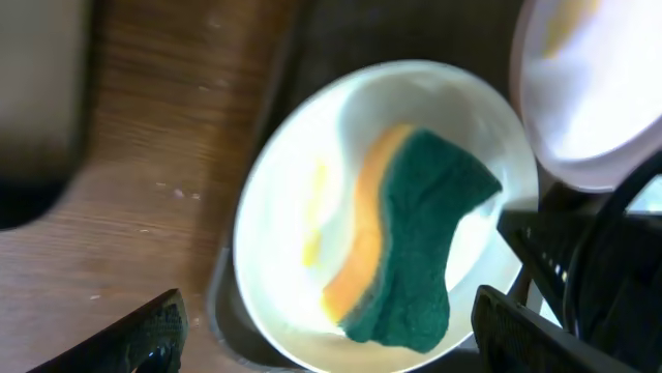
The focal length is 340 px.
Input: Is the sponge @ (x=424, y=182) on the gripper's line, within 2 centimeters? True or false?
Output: False.
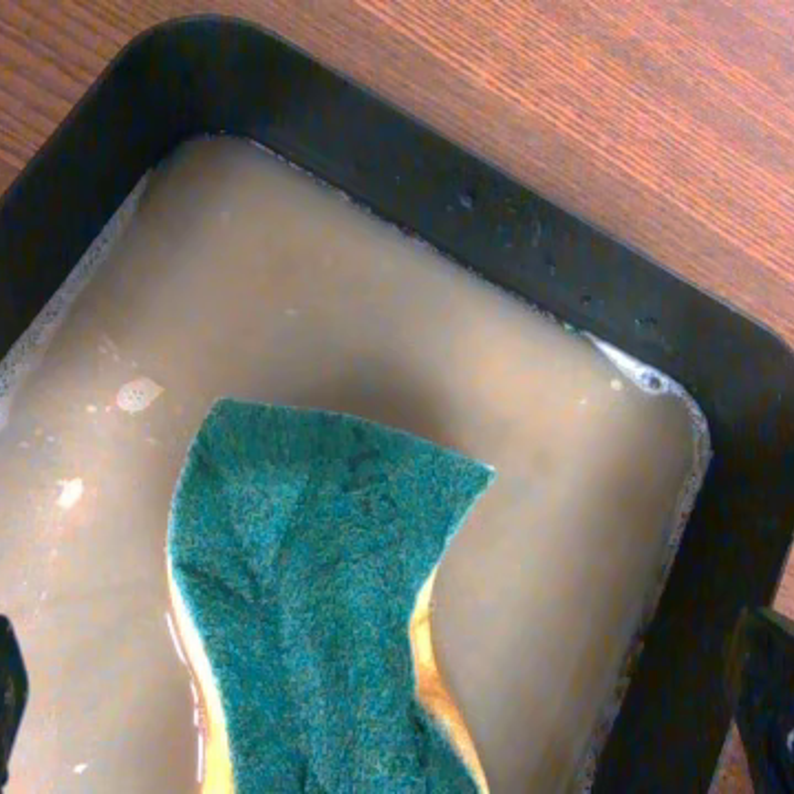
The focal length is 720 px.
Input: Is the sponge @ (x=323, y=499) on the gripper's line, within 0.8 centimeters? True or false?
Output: False.
